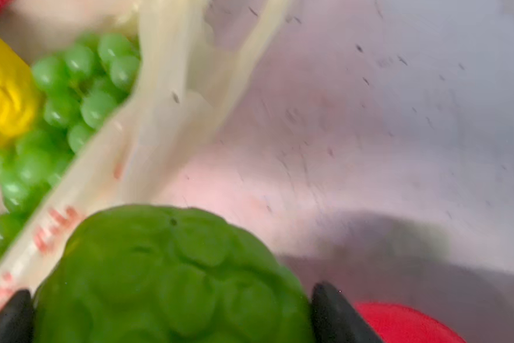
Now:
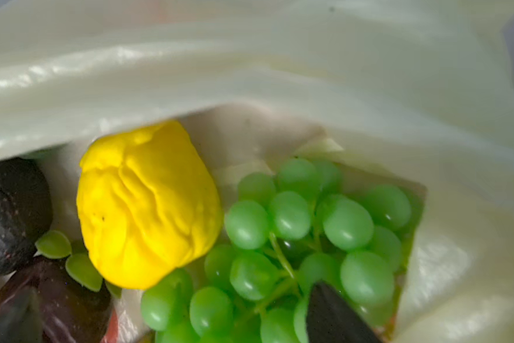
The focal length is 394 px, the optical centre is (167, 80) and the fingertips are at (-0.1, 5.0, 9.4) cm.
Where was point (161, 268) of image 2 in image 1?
out of view
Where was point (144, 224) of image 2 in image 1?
out of view
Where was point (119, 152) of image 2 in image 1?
out of view
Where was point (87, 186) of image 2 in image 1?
out of view
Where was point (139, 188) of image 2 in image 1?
out of view
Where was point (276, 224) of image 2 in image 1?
[67, 66]
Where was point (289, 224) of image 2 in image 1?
[77, 63]
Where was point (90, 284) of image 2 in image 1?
out of view
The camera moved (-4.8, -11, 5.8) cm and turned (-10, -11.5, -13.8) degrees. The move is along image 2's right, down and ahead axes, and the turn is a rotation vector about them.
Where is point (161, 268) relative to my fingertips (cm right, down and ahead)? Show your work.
Same point in image 1: out of view, so can't triangulate
Depth ≈ 16.1 cm
Right of the camera ≈ -0.3 cm
Down from the camera ≈ 7.2 cm
From the fingertips = (right, down, depth) - fingertips = (-0.3, 7.2, 16.1) - (-0.1, 5.0, 9.4) = (-0.2, 2.2, 6.7) cm
Between the fingers? no
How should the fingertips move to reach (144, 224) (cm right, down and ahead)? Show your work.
Same point in image 1: out of view, so can't triangulate
Depth ≈ 16.1 cm
Right of the camera ≈ -1.0 cm
Down from the camera ≈ 5.5 cm
From the fingertips = (right, down, depth) - fingertips = (-1.0, 5.5, 16.1) - (-0.1, 5.0, 9.4) = (-0.9, 0.5, 6.7) cm
Between the fingers? no
